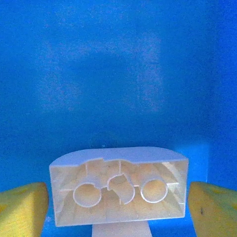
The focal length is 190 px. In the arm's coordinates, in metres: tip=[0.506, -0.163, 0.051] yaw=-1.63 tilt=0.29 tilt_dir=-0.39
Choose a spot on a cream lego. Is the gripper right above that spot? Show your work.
Cream lego: at (119, 190)
Where the gripper would land: (118, 192)
Offset right in the picture: about 0.001 m
Offset up in the picture: about 0.001 m
Picture right, in the arm's axes = (cos(yaw), sin(yaw)) = (cos(-1.63), sin(-1.63)) = (-0.059, -0.998)
Picture up, in the arm's axes = (-sin(yaw), cos(yaw)) = (0.998, -0.059)
Move = offset right * picture right + offset up * picture up = 0.001 * (-0.059, -0.998) + 0.001 * (0.998, -0.059) = (0.001, -0.001) m
New position = tip + move = (0.506, -0.163) + (0.001, -0.001) = (0.507, -0.164) m
Distance to move = sqrt(0.001^2 + (-0.001)^2) = 0.001 m
Lined up (within 0.02 m)? 0.001 < 0.02, so yes
